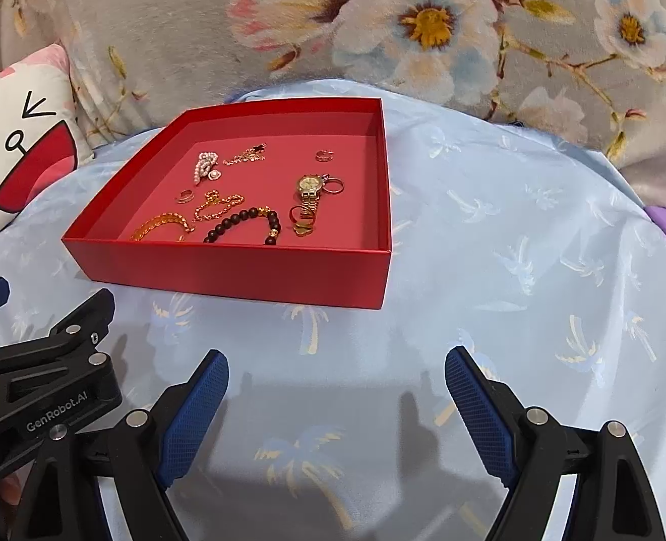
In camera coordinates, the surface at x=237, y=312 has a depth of 18.4 cm.
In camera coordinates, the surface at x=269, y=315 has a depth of 18.3 cm.
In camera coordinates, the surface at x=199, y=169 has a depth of 28.5 cm.
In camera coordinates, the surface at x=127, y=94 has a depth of 38.5 cm.
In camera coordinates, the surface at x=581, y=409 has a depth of 12.1 cm.
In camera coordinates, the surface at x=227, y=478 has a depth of 11.1 cm.
